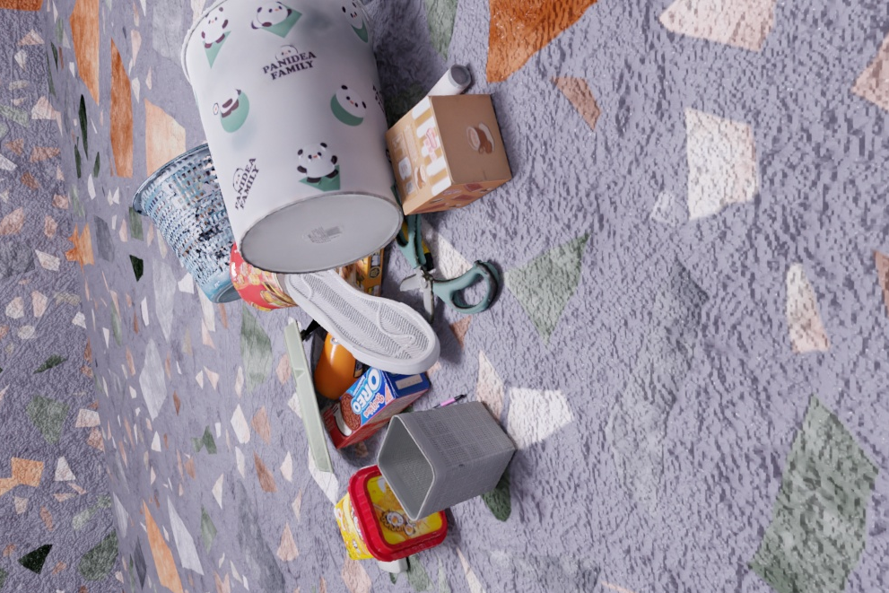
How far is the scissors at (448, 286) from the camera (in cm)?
91.6
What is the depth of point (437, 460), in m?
0.853
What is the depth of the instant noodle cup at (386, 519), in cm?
104.4
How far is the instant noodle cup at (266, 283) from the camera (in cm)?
115.7
